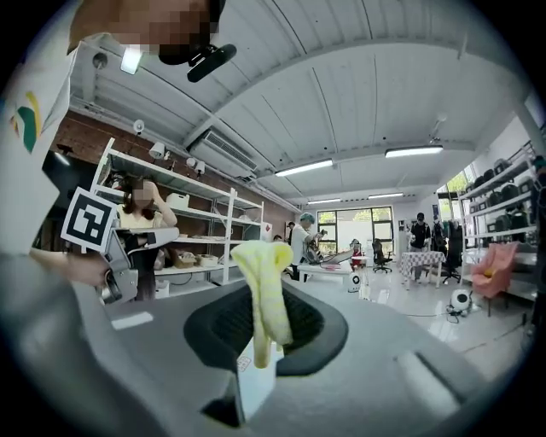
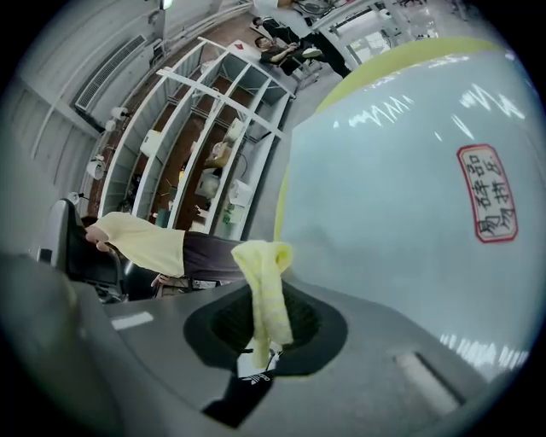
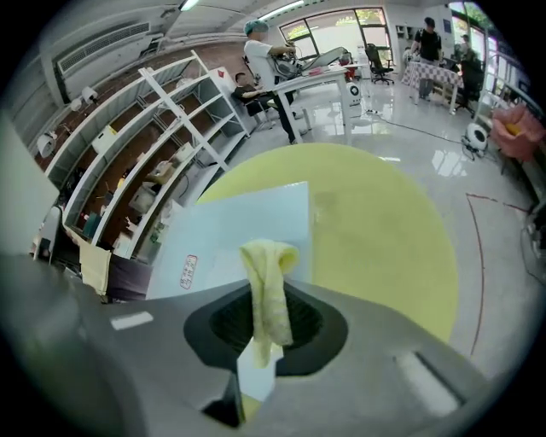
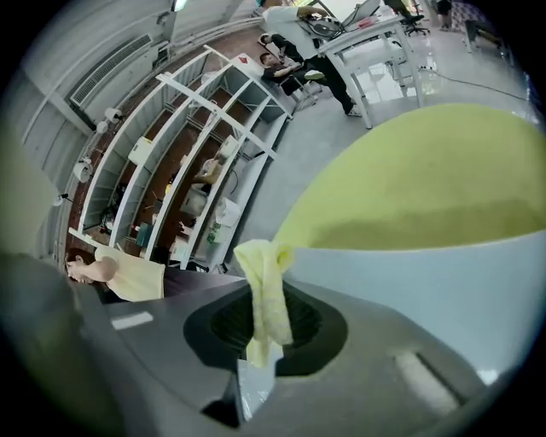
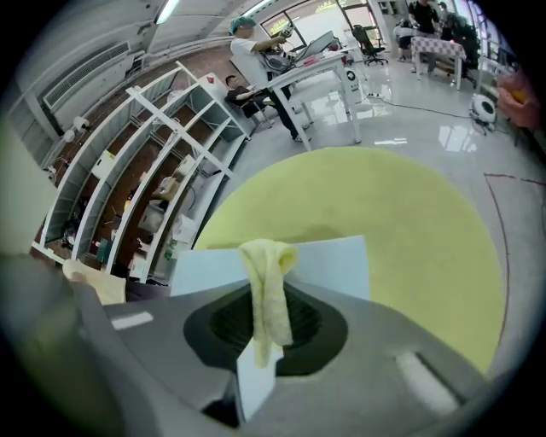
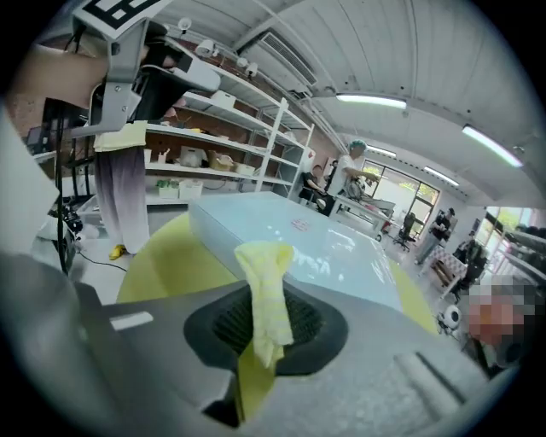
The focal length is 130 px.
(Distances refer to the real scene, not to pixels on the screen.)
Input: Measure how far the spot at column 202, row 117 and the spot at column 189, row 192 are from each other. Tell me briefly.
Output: roughly 1.23 m
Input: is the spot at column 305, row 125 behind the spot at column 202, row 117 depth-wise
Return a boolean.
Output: true
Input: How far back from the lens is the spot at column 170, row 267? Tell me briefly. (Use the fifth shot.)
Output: Around 1.52 m.
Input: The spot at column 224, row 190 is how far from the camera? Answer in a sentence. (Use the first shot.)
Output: The camera is 2.94 m from the spot at column 224, row 190.
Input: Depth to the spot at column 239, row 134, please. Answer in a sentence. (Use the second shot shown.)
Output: The spot at column 239, row 134 sits about 1.46 m away.
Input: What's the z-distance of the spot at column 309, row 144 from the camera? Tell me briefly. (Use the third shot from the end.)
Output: Estimated at 1.42 m.
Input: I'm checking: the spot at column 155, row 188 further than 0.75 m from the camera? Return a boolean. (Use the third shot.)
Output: true
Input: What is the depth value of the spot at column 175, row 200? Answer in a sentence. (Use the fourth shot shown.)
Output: Its depth is about 1.61 m.
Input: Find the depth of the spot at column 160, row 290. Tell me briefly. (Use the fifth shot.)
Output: Roughly 0.66 m.
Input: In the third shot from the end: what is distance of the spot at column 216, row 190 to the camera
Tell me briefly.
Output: 1.42 m, roughly.
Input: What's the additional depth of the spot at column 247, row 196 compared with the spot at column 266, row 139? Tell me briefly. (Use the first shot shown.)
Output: Close to 1.42 m.
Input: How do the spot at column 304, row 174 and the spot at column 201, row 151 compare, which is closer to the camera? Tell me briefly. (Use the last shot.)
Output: the spot at column 201, row 151
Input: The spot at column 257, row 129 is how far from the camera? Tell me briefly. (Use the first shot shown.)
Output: 1.94 m.
